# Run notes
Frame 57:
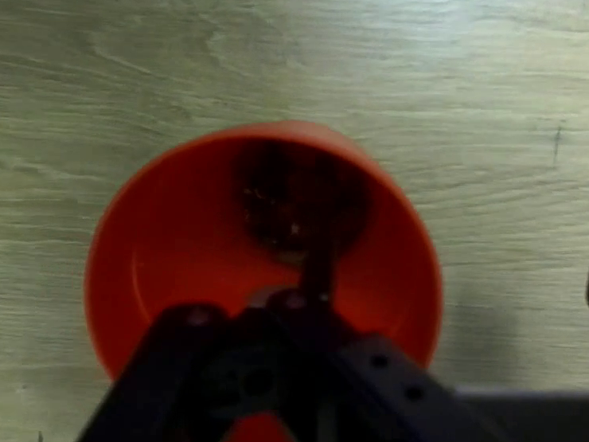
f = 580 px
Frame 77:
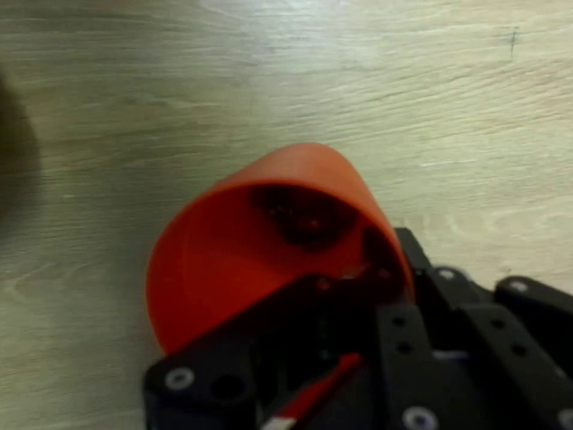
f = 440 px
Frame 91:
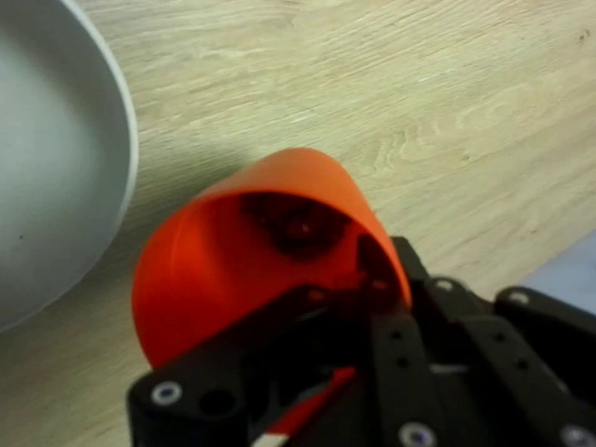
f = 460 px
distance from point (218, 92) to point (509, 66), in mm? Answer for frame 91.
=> approximately 293 mm
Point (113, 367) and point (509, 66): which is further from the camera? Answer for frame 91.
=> point (509, 66)
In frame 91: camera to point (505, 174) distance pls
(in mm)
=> approximately 508 mm
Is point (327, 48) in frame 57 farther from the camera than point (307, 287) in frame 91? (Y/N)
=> Y
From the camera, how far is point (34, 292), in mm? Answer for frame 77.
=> approximately 291 mm
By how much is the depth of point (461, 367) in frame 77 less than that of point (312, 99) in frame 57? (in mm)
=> 159 mm
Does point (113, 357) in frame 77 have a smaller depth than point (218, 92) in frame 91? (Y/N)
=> N
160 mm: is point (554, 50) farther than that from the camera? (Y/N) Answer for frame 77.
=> Y
